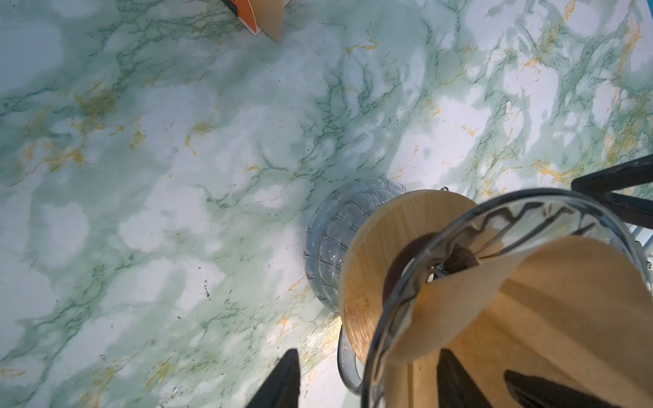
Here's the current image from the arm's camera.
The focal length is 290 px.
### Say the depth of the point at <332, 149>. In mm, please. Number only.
236

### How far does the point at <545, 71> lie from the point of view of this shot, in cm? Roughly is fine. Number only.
27

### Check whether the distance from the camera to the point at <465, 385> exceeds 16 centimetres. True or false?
false

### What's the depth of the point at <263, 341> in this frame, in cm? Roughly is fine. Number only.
24

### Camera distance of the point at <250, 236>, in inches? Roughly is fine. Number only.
9

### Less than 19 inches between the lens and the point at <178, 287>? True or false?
true

